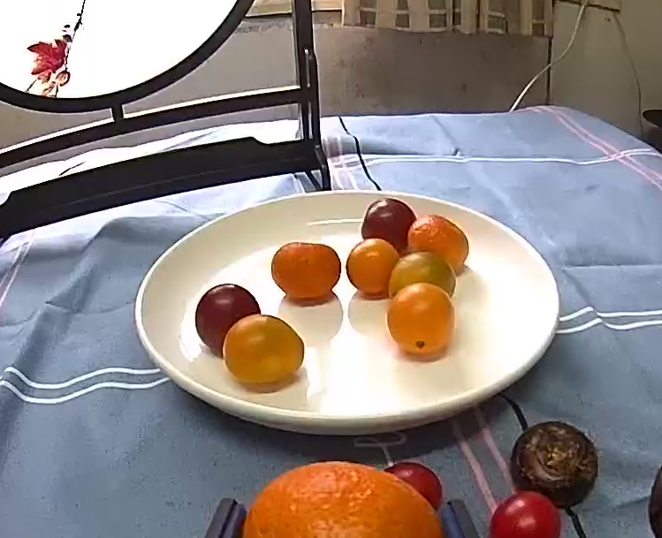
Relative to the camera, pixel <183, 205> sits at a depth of 0.522 metres.
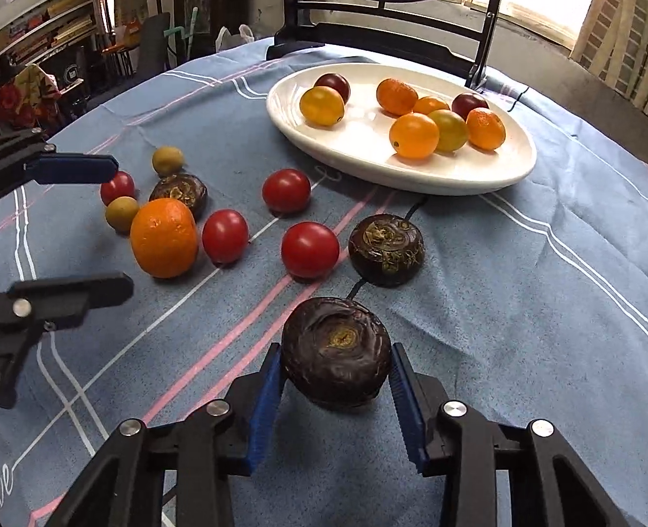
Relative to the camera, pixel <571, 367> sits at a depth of 0.128 metres.
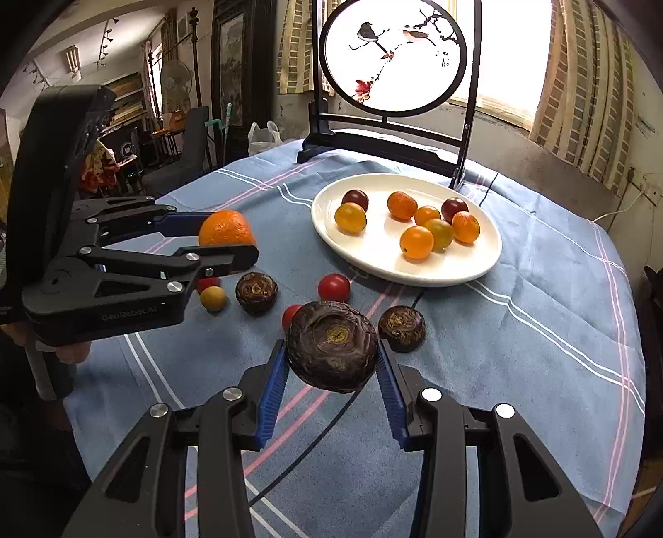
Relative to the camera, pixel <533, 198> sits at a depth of 0.453 metres.
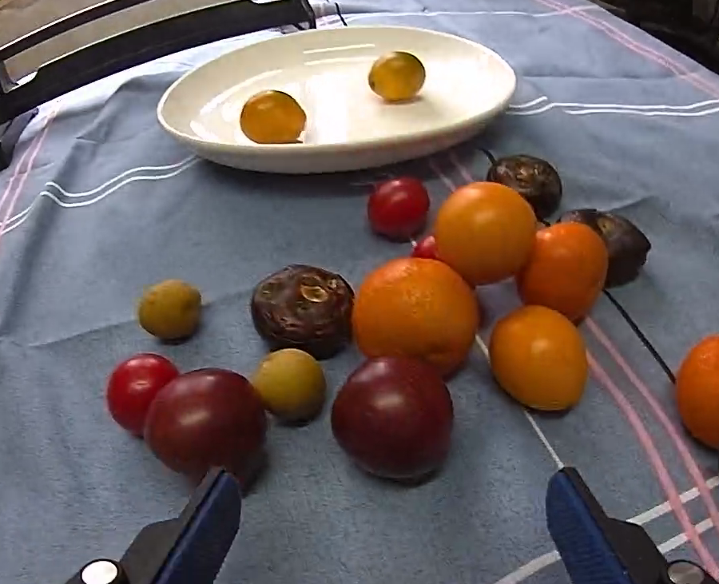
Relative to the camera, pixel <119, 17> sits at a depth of 0.944 metres.
